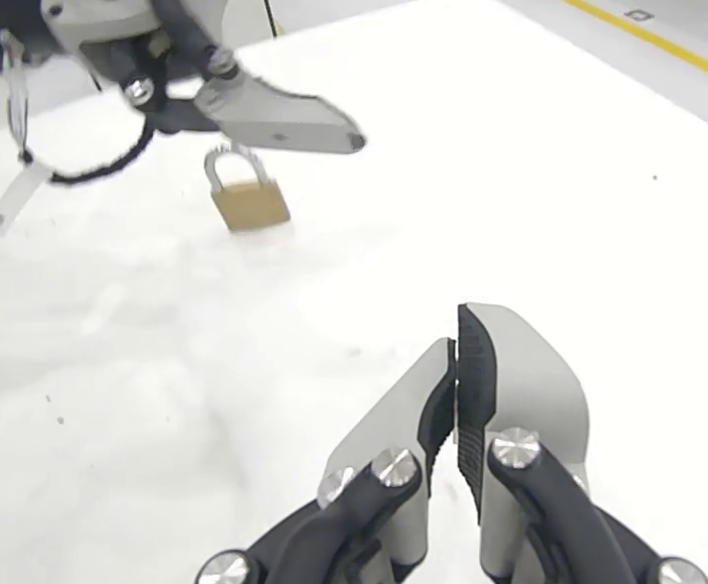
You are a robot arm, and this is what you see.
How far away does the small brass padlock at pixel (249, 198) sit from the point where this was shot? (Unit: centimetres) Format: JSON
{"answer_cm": 34.9}
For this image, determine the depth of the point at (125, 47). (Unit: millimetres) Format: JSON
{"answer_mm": 184}
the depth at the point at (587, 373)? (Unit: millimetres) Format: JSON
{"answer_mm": 233}
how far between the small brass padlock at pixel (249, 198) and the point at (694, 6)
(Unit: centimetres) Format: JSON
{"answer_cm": 282.4}
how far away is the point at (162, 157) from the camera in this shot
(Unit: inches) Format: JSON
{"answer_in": 18.2}
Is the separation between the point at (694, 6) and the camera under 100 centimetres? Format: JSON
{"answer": false}
